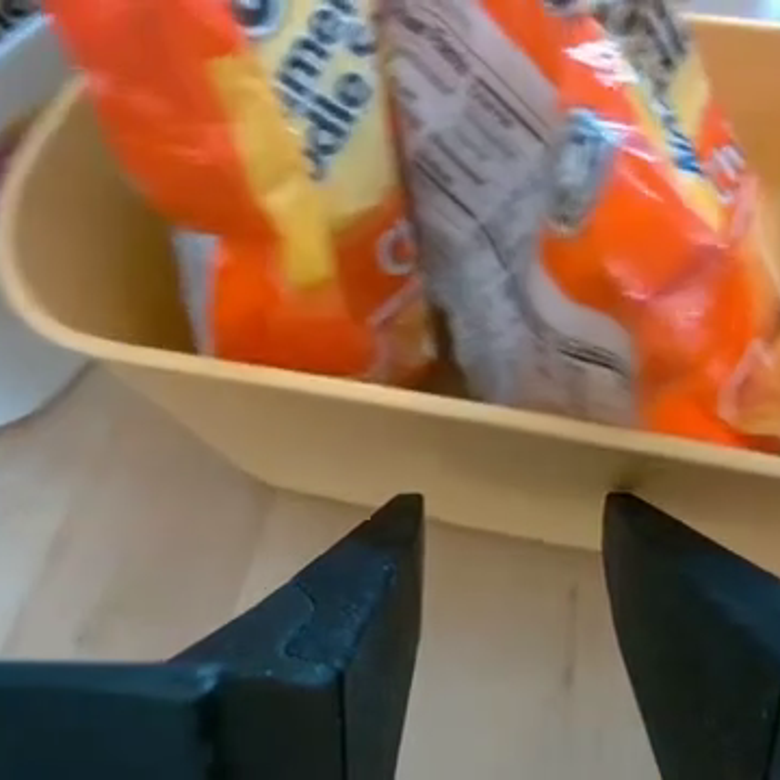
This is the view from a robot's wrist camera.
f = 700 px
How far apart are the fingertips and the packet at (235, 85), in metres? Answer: 0.071 metres
